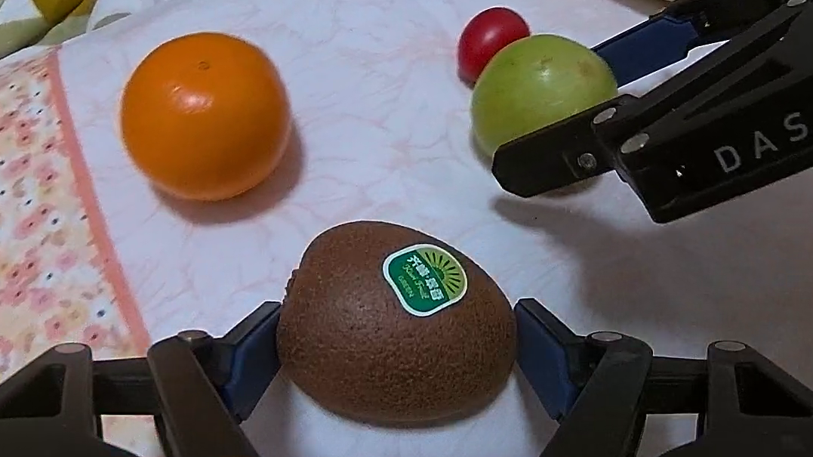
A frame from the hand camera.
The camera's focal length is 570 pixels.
Suppose two grippers wait at opposite side edges of the image. Which one, right or left, has the shorter reach to the green apple at (541,79)?
Answer: right
If someone meant to list the brown kiwi at (377,362) and the green apple at (541,79) from right to left but mistakenly went left to right, which would they name first, the brown kiwi at (377,362) or the green apple at (541,79)?
Answer: the brown kiwi
If the robot must leave behind whichever item appears nearer the bottom of the photo, which of the brown kiwi at (377,362) or the green apple at (541,79) does it take?
Answer: the green apple
Sorting items by how far they are from the camera, closest first, does the small red fruit at (495,28) come after the brown kiwi at (377,362)?
Answer: yes
